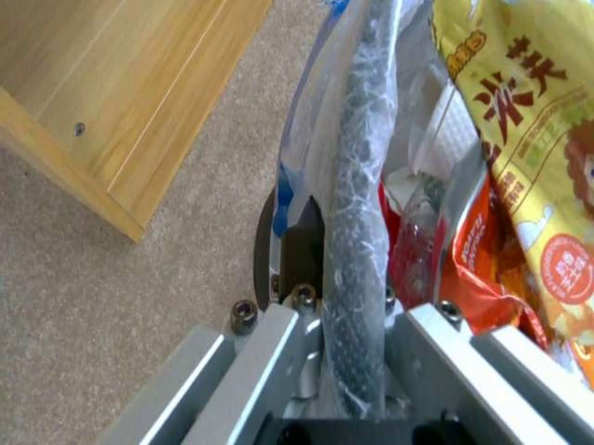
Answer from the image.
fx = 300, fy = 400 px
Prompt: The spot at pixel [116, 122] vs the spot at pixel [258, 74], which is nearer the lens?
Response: the spot at pixel [116, 122]

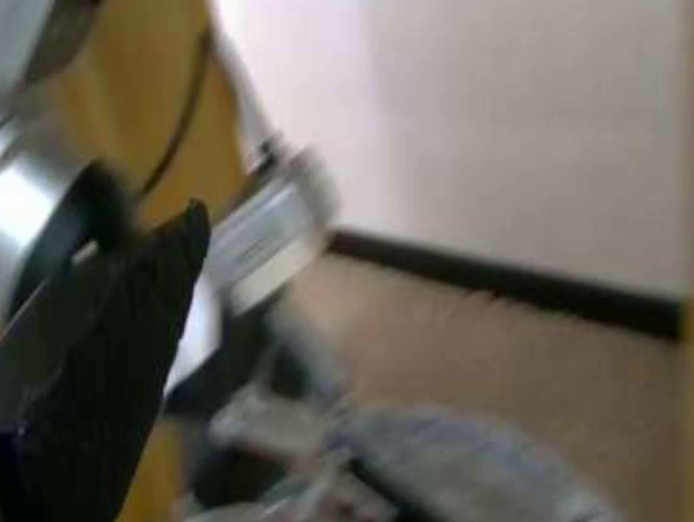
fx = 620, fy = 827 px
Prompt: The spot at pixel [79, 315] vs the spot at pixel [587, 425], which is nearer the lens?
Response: the spot at pixel [79, 315]

